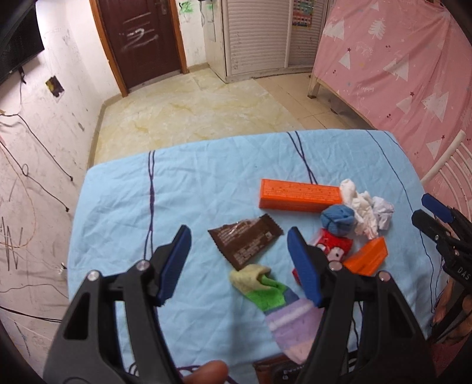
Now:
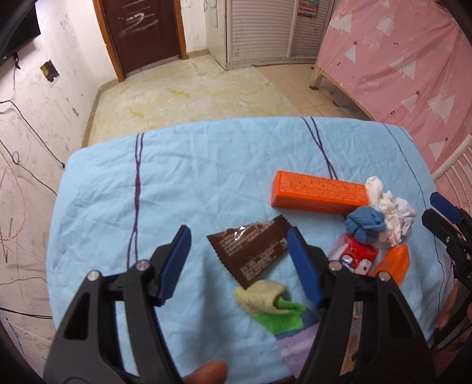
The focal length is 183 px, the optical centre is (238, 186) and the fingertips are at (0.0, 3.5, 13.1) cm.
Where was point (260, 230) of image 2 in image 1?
[249, 225]
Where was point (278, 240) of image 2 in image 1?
[264, 233]
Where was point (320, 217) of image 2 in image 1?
[300, 215]
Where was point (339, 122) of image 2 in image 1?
[321, 133]
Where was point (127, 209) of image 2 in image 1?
[144, 213]
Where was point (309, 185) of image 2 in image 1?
[288, 189]
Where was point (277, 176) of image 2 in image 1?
[261, 183]
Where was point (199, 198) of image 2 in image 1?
[202, 203]
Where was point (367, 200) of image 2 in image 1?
[340, 199]
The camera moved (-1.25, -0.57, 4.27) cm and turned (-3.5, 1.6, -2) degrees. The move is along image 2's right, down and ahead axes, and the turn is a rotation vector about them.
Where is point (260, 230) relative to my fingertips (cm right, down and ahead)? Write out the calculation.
Same point in image 1: (249, 225)
Lens distortion: too large to triangulate
Depth by eye ~ 13.6 cm
Right of the camera = (x - centre x) * depth / focal length = (260 - 238) * 13.6 / 183 = 1.6 cm
Down from the camera = (y - centre y) * depth / focal length = (230 - 186) * 13.6 / 183 = 3.3 cm
Offset = (right, down, depth) - fingertips = (1.6, 3.3, 13.6) - (0.0, 3.5, 13.1) = (1.6, -0.2, 0.5) cm
Between the fingers? maybe
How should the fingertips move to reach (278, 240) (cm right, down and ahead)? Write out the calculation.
Same point in image 1: (264, 233)
Lens distortion: too large to triangulate
Depth by eye ~ 13.6 cm
Right of the camera ~ 3.1 cm
Down from the camera ~ 4.2 cm
Offset = (right, down, depth) - fingertips = (3.1, 4.2, 13.6) - (0.0, 3.5, 13.1) = (3.1, 0.7, 0.5) cm
Between the fingers? maybe
